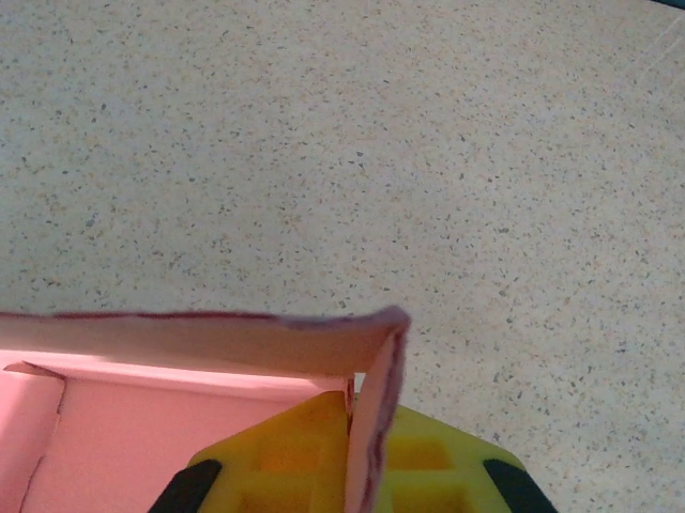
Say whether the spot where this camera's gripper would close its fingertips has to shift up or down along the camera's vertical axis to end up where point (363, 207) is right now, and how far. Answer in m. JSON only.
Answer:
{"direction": "up", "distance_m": 0.069}

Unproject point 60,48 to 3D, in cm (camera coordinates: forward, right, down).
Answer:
(28.3, -19.4, -14.5)

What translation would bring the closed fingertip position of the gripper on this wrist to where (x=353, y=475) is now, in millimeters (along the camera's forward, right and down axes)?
(-34, 0, -4)

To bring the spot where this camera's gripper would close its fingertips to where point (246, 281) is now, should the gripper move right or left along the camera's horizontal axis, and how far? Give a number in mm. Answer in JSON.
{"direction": "left", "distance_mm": 58}

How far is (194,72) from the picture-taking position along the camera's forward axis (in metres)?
0.291

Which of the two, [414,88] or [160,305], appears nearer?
[160,305]

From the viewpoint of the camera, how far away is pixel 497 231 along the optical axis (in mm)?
277

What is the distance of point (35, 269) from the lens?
8.99 inches

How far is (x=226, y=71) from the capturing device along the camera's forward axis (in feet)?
0.967

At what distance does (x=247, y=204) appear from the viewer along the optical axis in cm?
26.0

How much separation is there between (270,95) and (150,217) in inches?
4.66

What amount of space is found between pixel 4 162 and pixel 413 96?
0.883ft

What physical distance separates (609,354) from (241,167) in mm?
258

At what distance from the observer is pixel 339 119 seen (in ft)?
0.960

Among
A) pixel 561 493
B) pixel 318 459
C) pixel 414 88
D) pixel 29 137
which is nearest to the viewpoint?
pixel 318 459

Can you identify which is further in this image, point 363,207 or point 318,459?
point 363,207

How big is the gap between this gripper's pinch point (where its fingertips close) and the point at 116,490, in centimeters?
16.1

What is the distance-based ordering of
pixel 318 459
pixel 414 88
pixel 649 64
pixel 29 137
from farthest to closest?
pixel 649 64
pixel 414 88
pixel 29 137
pixel 318 459

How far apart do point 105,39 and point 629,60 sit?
0.419 metres

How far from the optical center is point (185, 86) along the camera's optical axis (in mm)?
286

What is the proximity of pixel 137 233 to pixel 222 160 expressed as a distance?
2.71 inches

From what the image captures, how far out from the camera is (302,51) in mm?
311

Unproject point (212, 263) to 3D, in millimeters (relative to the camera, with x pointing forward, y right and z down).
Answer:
(243, -76, 2)

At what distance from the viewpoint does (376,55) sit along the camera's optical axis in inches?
12.58

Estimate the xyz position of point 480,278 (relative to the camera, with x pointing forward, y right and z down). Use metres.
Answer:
(0.263, 0.085, 0.011)

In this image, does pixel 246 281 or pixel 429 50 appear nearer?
pixel 246 281

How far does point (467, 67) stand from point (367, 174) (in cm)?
13.3
